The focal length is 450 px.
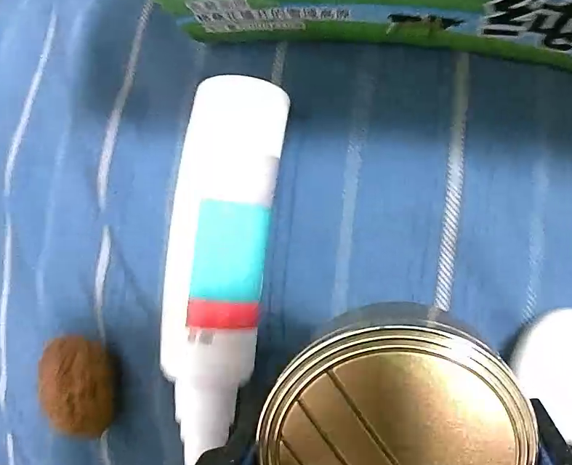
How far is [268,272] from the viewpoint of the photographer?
0.547ft

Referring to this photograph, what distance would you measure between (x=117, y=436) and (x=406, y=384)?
15.0 centimetres

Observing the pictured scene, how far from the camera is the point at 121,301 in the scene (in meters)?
0.18

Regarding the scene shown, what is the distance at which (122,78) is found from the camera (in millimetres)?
184

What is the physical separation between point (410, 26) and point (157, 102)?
4.08 inches

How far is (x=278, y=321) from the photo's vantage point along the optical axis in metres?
0.16

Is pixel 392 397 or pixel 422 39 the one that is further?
pixel 422 39

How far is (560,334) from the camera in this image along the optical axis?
13.2 cm

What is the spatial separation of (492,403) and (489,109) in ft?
0.37

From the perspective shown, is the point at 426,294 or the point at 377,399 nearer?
the point at 377,399

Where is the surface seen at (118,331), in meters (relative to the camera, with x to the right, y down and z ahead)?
(-0.072, 0.039, 0.179)

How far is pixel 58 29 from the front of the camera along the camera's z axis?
19.6 centimetres

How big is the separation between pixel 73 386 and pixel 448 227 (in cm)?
15.8

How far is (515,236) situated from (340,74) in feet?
0.29

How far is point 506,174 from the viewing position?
14.9 cm

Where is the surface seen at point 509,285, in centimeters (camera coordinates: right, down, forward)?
(7.8, 1.8, 14.6)

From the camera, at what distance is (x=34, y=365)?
18.9 centimetres

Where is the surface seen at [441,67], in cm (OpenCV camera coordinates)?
(5.5, -6.4, 15.7)

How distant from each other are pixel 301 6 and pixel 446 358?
12.4 centimetres

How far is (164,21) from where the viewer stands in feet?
0.60

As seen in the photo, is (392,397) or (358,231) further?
(358,231)
